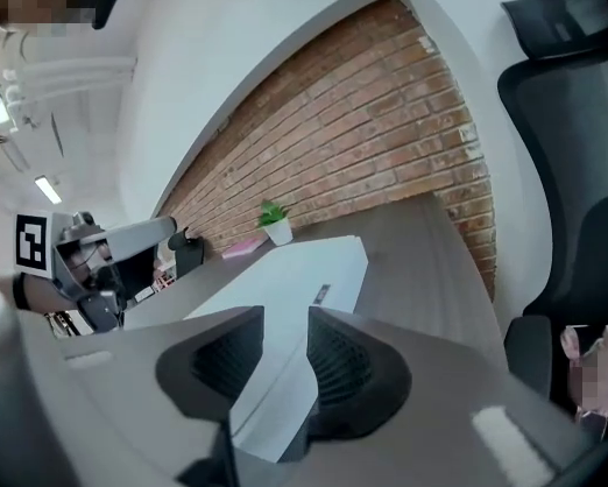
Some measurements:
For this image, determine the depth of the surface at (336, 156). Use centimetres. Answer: Around 60.8 cm.
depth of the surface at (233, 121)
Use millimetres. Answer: The depth is 728 mm.
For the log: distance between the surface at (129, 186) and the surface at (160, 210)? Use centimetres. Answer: I get 112.5 cm.
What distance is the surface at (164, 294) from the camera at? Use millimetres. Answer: 683 mm.
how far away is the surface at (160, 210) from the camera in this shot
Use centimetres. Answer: I'd say 175.6 cm.
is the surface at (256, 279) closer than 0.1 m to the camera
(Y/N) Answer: N
